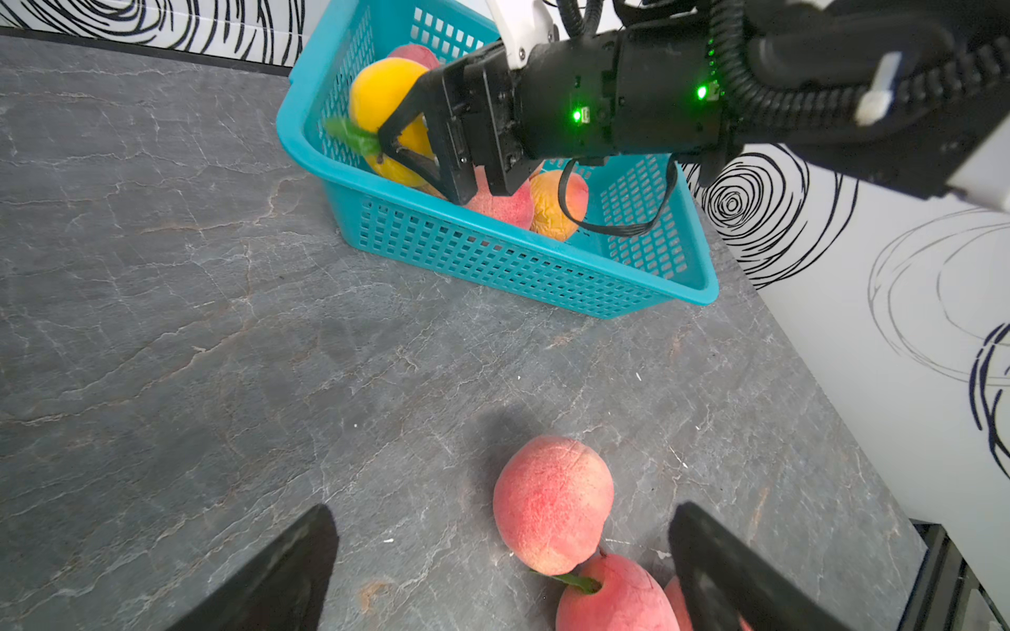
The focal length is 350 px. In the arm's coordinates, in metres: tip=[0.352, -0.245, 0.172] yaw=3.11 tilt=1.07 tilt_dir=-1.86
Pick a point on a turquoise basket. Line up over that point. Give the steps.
Turquoise basket: pixel (492, 256)
Where the gripper would land: (394, 536)
Offset right in the picture ≈ 0.040 m
Offset up in the picture ≈ 0.181 m
Picture right, in the arm's axes = (cos(yaw), sin(yaw)) = (cos(3.11), sin(3.11)) = (-1.000, 0.032)
Picture up, in the arm's axes = (-sin(yaw), cos(yaw)) = (-0.032, -1.000)
Move = offset right × picture right + offset up × picture up = 0.040 × (-1.000, 0.032) + 0.181 × (-0.032, -1.000) = (-0.046, -0.180) m
Goal = tip + move = (0.352, -0.245) + (-0.046, -0.180) = (0.306, -0.425) m
Distance to move = √((-0.046)² + (-0.180)²) = 0.186 m
Lined up already (within 0.02 m)? 0.186 ≥ 0.02, so no
